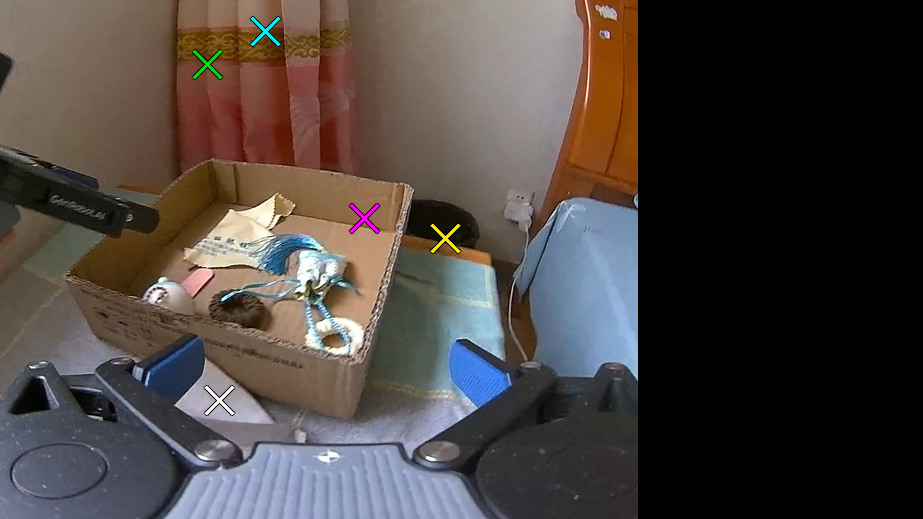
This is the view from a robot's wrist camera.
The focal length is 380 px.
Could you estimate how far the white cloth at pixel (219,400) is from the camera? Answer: 258 millimetres
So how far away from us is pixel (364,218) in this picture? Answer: 433 millimetres
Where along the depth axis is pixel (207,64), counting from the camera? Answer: 638 millimetres
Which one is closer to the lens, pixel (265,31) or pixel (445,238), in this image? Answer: pixel (265,31)
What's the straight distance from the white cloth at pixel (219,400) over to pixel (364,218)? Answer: 261 millimetres
